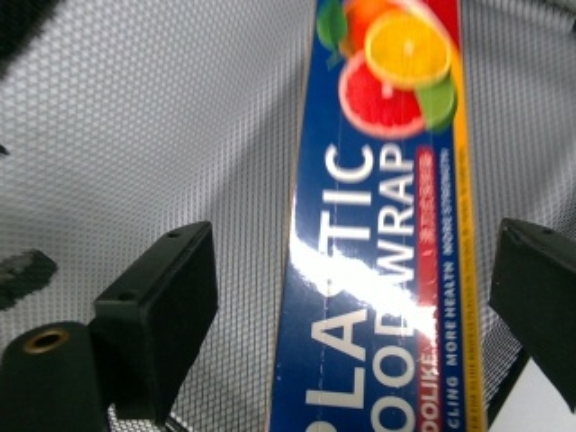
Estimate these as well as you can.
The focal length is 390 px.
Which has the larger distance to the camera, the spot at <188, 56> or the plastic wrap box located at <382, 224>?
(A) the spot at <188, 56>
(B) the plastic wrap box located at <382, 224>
(A) the spot at <188, 56>
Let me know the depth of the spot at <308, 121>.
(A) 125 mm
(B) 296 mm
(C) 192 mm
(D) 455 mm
(A) 125 mm
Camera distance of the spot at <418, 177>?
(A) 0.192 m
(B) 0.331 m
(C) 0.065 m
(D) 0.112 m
(D) 0.112 m
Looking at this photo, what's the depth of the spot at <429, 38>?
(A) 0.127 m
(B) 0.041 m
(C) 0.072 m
(A) 0.127 m
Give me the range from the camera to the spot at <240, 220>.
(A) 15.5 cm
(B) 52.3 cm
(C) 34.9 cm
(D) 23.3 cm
(D) 23.3 cm
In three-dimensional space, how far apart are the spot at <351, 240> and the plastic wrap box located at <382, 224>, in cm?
1.0 cm
